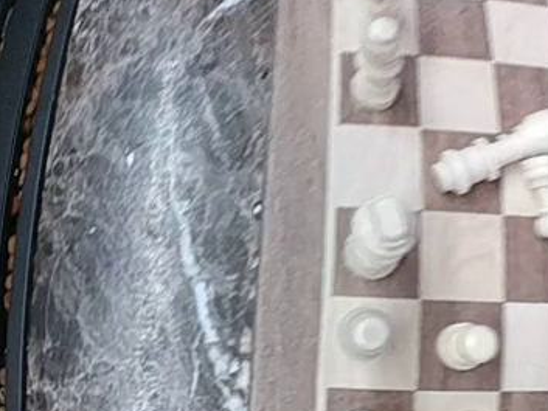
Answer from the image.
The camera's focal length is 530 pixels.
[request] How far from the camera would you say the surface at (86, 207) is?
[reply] 22 centimeters
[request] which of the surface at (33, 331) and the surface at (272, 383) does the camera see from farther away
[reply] the surface at (33, 331)
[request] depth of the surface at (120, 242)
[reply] 21 centimeters
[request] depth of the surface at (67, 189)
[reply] 22 centimeters
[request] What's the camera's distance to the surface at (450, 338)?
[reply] 16 centimeters
